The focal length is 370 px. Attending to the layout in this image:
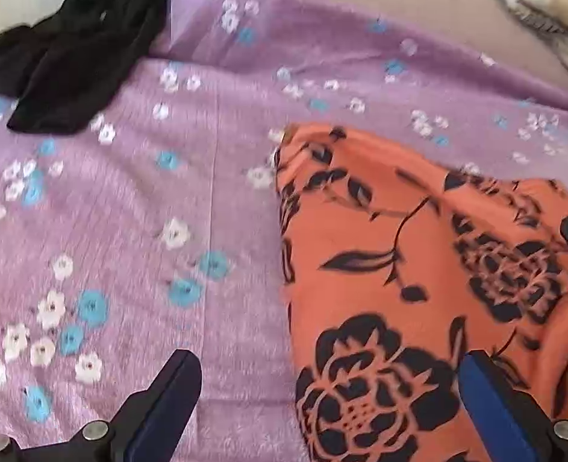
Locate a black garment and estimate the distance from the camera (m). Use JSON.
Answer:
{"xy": [76, 39], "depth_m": 0.371}

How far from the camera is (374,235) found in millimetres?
186

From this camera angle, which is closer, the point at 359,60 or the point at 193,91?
the point at 193,91

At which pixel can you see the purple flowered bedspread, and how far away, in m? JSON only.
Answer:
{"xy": [88, 232], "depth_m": 0.255}

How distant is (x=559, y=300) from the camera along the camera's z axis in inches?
6.27

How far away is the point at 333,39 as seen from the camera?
44.9 cm

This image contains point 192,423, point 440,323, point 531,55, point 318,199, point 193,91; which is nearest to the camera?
point 440,323

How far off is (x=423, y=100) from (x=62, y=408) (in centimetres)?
48.8

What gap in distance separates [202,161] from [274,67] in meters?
0.227

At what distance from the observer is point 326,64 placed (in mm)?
467

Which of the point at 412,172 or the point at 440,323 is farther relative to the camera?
the point at 412,172

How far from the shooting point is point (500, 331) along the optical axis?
5.78 inches

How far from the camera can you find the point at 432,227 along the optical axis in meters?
0.189

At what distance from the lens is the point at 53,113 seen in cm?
35.4

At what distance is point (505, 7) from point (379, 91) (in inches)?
11.64

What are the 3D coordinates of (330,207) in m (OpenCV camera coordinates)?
(0.026, -0.013, 0.206)

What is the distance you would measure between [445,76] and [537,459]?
51.7cm

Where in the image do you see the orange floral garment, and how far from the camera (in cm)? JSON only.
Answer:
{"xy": [426, 322], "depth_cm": 14.5}

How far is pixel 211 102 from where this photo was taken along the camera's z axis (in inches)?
15.16

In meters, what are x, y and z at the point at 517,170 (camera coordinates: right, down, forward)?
(0.264, -0.074, 0.358)
